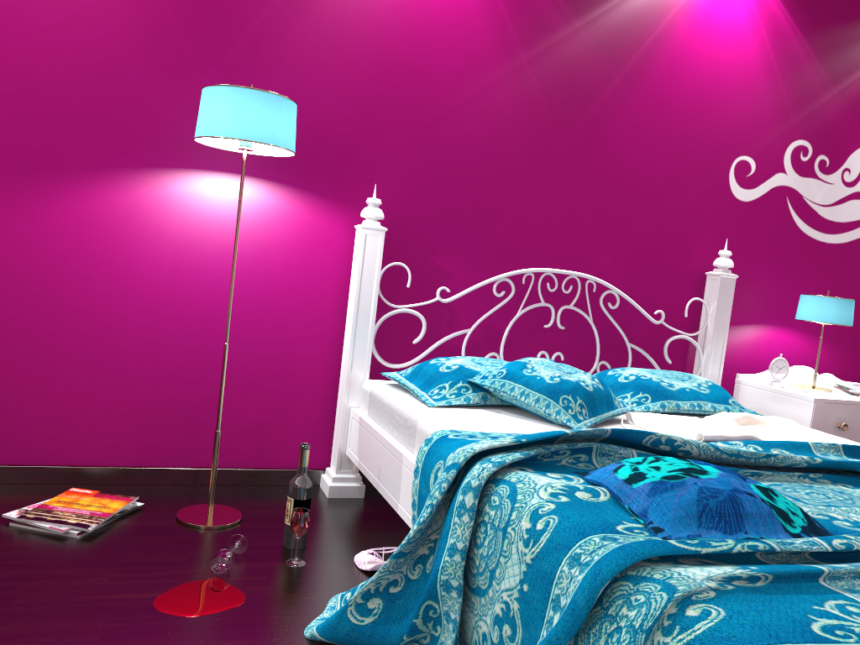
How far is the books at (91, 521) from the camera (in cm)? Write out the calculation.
Edge pixels: (3, 514), (125, 514)
Actual size ≈ 37.0 cm
Size in the image = 125 - 3 = 122 px
Focal length ≈ 740 px
Distance from the camera = focal length × actual size / size in the image = 740 × 37.0 / 122 = 224.4 cm
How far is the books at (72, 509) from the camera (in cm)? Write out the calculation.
Edge pixels: (3, 516), (142, 503)
Actual size ≈ 42.4 cm
Size in the image = √((142 - 3)² + (516 - 503)²) = 140 px
Distance from the camera = focal length × actual size / size in the image = 740 × 42.4 / 140 = 224.1 cm
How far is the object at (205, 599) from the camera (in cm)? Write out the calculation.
Edge pixels: (155, 607), (240, 590)
Actual size ≈ 21.3 cm
Size in the image = √((240 - 155)² + (607 - 590)²) = 87 px
Distance from the camera = focal length × actual size / size in the image = 740 × 21.3 / 87 = 181.2 cm
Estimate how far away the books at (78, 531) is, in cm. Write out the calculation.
Edge pixels: (2, 515), (138, 509)
Actual size ≈ 41.3 cm
Size in the image = √((138 - 2)² + (515 - 509)²) = 136 px
Distance from the camera = focal length × actual size / size in the image = 740 × 41.3 / 136 = 224.7 cm
